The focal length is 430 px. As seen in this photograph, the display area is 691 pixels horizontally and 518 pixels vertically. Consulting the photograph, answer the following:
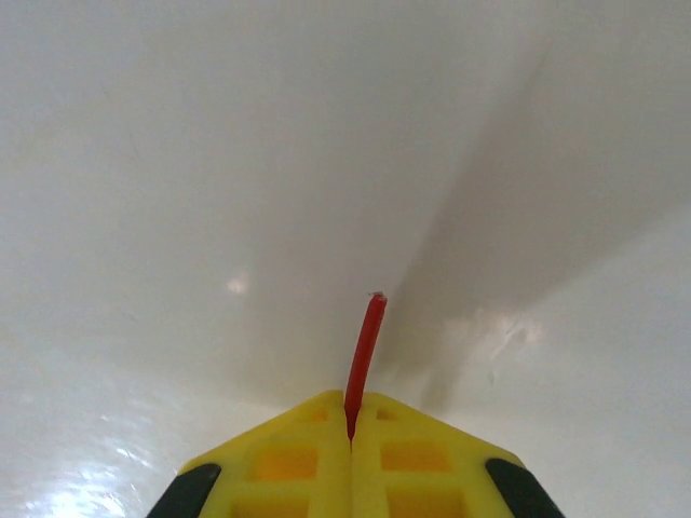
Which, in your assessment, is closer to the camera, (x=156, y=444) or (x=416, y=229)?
(x=416, y=229)

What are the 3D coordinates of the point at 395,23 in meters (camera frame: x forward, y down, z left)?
(0.067, -0.038, -0.008)

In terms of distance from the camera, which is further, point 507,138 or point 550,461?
point 550,461

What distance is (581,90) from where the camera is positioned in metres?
0.070

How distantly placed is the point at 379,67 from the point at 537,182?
35mm

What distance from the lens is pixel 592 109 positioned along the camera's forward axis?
0.233ft

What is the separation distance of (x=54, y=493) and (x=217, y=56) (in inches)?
4.76

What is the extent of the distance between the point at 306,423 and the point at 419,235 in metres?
0.041

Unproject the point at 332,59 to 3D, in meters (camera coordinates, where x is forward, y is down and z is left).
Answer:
(0.070, -0.033, 0.002)

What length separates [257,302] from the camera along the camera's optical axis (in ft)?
0.289

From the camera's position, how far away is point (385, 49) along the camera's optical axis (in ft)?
0.226

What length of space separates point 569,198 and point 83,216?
9.2 centimetres

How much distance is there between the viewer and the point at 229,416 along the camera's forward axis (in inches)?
3.95

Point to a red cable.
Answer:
[365, 344]

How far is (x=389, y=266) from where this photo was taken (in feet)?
0.275

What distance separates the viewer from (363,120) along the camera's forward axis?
7.3cm

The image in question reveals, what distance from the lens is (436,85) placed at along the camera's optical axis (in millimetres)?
71

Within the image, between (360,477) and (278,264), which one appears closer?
(360,477)
